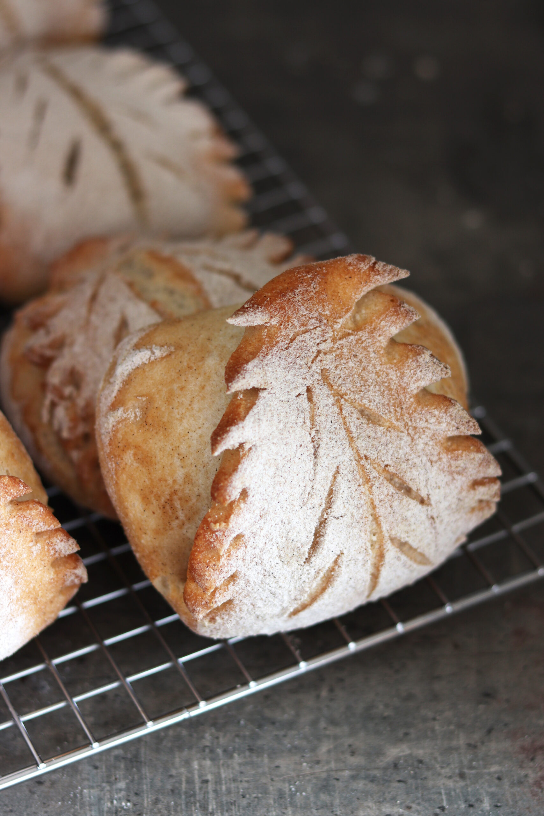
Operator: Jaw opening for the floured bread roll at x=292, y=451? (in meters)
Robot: Around 0.100 meters.
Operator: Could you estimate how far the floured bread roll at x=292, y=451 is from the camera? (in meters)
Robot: Around 0.362 meters.
